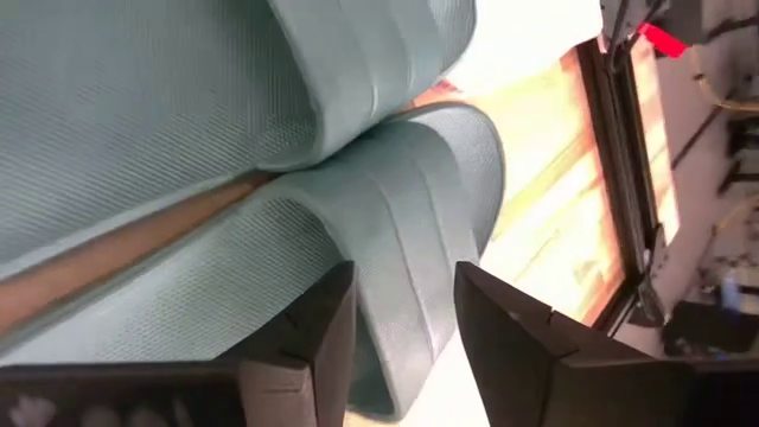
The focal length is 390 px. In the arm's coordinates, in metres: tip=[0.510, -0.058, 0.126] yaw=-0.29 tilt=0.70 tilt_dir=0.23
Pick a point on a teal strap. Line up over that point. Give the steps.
Teal strap: at (403, 202)
Where the gripper would land: (374, 266)
Gap right in the image ≈ 0.016 m
Gap up in the image ≈ 0.021 m
Image right, in the arm's axes = (cos(yaw), sin(yaw)) = (cos(-0.29), sin(-0.29)) = (0.958, -0.286)
Image up, in the arm's axes = (-sin(yaw), cos(yaw)) = (0.286, 0.958)
Move = gap right * image right + gap up * image up = 0.016 * (0.958, -0.286) + 0.021 * (0.286, 0.958) = (0.021, 0.016) m
Goal = tip + move = (0.510, -0.058) + (0.021, 0.016) = (0.531, -0.042) m
Length of the move = sqrt(0.021^2 + 0.016^2) = 0.026 m
Already lined up (within 0.02 m)? 0.026 >= 0.02, so no
